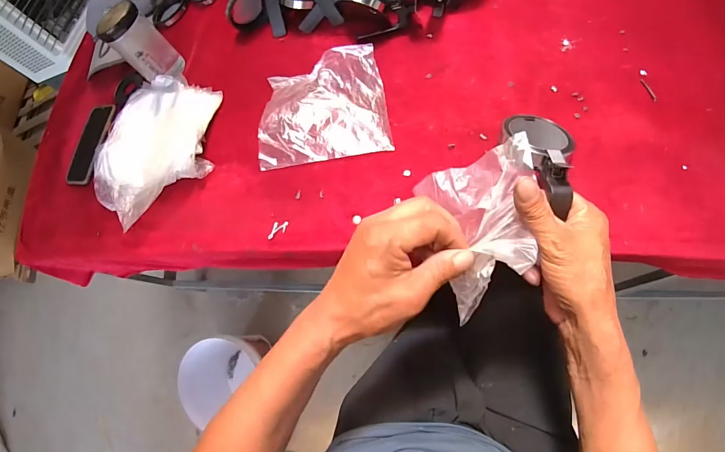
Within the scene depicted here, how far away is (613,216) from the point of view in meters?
0.395

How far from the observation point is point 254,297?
126.4 cm

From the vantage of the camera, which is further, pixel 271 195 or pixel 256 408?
pixel 271 195

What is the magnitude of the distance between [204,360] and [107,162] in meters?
0.617

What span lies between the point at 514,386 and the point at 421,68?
42.1 centimetres

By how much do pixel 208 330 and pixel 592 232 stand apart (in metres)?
1.299

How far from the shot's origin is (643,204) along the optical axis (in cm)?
39.1

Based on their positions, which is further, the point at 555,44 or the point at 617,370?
the point at 555,44

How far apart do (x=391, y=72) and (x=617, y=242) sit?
346mm

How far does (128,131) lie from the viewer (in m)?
0.528

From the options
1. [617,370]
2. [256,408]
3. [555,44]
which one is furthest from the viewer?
[555,44]

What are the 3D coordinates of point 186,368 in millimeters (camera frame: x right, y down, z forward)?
(-480, 363, 951)

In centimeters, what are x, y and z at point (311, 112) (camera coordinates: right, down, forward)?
(-6.4, -14.2, 48.3)

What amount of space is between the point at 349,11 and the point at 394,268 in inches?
15.55

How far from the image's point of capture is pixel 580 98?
1.440 ft

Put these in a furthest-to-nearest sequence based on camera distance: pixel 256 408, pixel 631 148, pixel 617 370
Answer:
pixel 631 148 > pixel 256 408 > pixel 617 370

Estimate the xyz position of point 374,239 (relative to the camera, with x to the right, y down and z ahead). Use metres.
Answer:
(0.009, 0.010, 0.299)

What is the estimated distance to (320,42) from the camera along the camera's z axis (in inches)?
21.05

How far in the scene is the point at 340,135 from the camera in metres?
0.470

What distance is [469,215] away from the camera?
342 mm

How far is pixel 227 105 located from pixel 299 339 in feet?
1.196

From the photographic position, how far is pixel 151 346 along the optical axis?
140.8 centimetres
